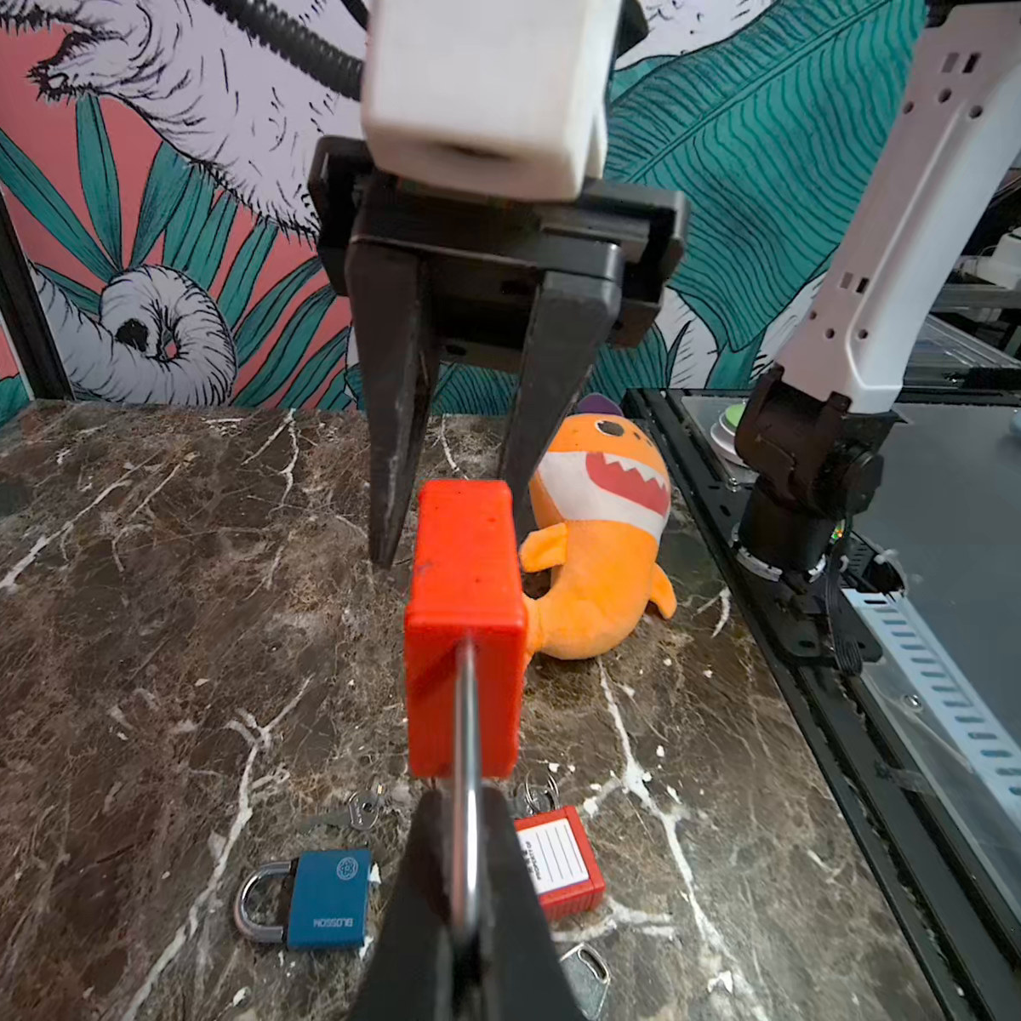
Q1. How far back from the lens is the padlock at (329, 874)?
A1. 0.273m

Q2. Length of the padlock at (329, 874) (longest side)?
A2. 0.063m

